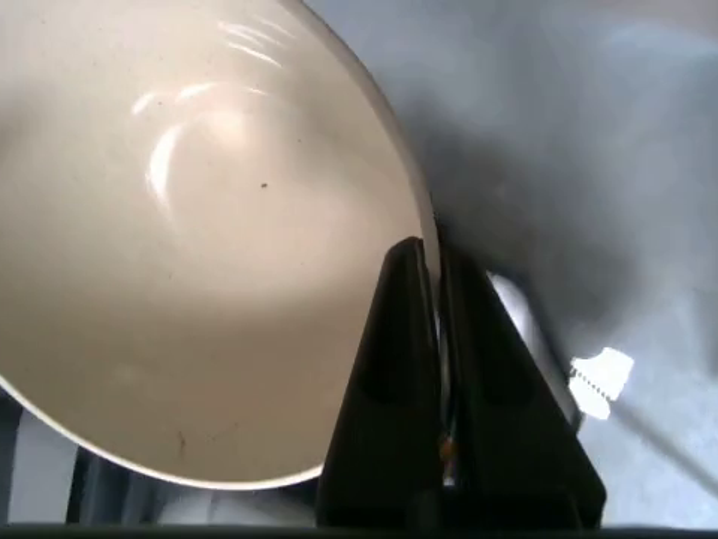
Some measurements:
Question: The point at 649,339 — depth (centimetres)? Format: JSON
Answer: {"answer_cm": 64.2}

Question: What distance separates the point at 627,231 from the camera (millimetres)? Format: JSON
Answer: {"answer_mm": 621}

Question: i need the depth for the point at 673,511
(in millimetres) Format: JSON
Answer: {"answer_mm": 700}

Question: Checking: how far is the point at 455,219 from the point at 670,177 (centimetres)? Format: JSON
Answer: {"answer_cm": 28.0}

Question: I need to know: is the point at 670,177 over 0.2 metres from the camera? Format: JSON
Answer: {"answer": true}

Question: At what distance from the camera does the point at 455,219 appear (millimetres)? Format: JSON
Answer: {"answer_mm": 694}

